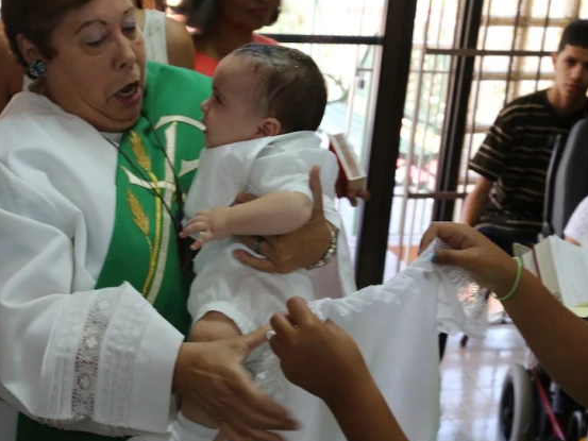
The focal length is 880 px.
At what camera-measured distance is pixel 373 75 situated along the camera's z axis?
11.3 feet

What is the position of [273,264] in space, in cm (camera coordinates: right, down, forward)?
(-3, 7, 133)

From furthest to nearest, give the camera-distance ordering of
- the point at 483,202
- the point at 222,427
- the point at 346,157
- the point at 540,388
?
1. the point at 483,202
2. the point at 540,388
3. the point at 346,157
4. the point at 222,427

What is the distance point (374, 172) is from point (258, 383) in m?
2.38

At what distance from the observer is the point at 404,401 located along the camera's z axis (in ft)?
4.53

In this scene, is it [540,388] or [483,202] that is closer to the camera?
[540,388]

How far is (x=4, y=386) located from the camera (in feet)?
3.58

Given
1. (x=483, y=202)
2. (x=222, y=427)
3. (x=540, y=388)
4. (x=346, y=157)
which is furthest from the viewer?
(x=483, y=202)

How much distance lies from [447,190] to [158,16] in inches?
84.7

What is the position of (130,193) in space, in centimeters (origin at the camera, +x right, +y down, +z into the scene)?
(-24, -4, 126)

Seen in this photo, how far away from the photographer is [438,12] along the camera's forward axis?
342 centimetres

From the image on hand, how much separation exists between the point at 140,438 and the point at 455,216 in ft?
8.96

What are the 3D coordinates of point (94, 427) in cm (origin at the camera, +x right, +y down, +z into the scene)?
(-27, 28, 116)

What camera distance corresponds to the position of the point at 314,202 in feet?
4.49

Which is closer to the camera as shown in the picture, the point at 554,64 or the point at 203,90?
the point at 203,90

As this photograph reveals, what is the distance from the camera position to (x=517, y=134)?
327 centimetres

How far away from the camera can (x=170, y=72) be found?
4.80ft

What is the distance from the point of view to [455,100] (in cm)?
356

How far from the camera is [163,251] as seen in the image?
1.29m

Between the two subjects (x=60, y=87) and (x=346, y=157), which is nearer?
(x=60, y=87)

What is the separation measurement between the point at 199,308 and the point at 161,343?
17 cm

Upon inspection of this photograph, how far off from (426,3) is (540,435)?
1.65 metres

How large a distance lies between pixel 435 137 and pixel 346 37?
596 mm
